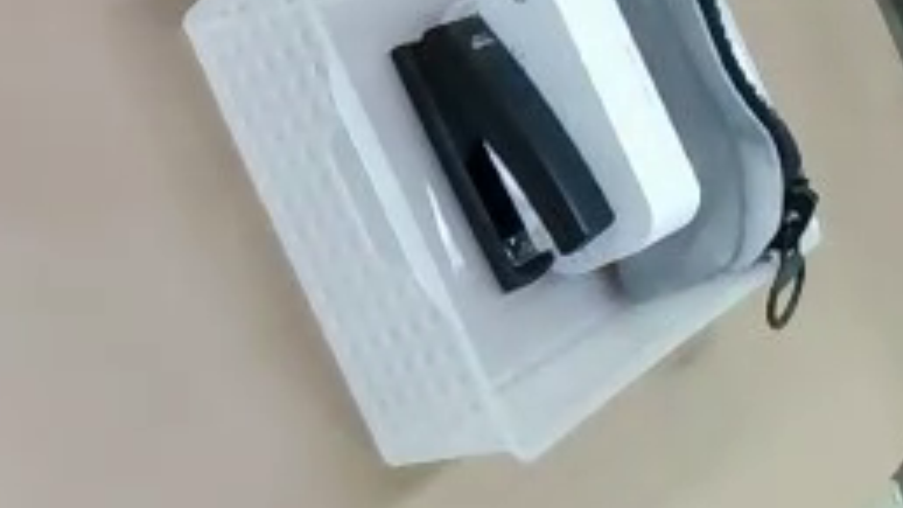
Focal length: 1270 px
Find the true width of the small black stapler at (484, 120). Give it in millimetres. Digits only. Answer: 53
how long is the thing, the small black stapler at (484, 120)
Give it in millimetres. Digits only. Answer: 109
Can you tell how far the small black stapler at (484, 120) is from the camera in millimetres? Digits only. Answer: 535
